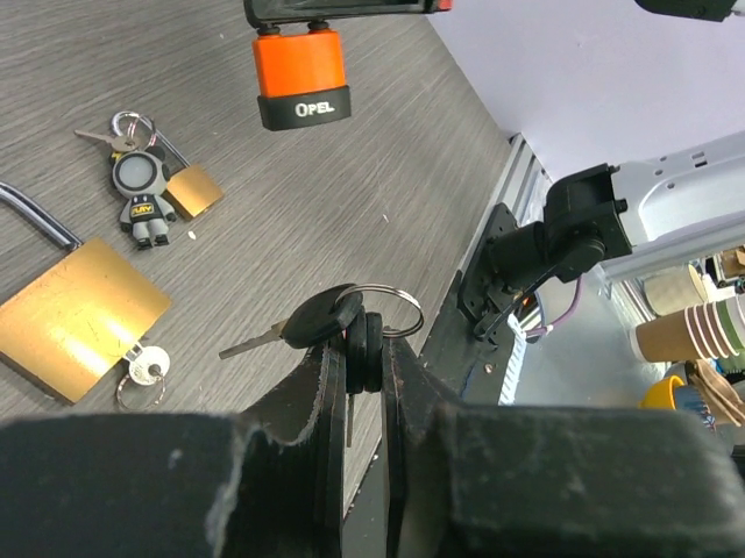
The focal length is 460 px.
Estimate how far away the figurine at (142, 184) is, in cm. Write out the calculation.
True span ≈ 5.1 cm
Endpoints: (136, 150), (153, 243)
Span in pixels = √((153 − 136)² + (243 − 150)²) = 95 px
Distance from the camera = focal length × true span / span in pixels = 460 × 5.1 / 95 = 24.7 cm
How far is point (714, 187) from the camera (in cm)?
36.6
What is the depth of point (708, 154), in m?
0.369
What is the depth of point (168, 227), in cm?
24.8
